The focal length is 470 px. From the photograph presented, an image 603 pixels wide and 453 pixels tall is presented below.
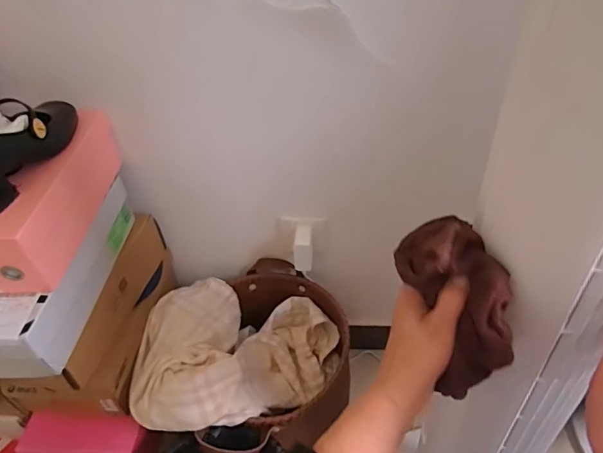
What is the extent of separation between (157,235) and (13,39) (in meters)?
0.376

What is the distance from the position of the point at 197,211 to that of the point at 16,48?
390 millimetres

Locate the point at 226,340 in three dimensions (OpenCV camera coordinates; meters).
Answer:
(-0.134, 0.204, 0.830)

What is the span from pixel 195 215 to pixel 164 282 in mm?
142

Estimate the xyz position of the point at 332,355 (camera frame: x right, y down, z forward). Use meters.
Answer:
(0.061, 0.253, 0.912)

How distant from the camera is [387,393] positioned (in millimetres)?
357

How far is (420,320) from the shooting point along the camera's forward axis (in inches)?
14.70

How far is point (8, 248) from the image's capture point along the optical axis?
0.524 m

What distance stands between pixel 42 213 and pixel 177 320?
332 millimetres

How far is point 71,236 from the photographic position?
0.631 metres

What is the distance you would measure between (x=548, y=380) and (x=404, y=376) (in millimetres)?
141

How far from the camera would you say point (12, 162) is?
583 millimetres

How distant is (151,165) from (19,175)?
0.255 m

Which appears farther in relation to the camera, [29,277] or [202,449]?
[202,449]

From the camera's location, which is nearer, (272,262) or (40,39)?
(40,39)

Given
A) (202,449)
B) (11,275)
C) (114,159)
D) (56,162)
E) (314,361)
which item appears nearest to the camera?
(11,275)

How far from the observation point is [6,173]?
0.580 metres

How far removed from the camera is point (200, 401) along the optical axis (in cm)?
69.1

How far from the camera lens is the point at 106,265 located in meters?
0.726

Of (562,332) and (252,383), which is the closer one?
(562,332)

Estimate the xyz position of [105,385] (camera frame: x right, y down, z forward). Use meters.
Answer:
(-0.308, 0.249, 0.729)

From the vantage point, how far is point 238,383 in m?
0.729

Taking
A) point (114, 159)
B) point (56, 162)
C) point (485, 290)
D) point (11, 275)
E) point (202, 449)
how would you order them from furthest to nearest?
point (114, 159), point (202, 449), point (56, 162), point (11, 275), point (485, 290)
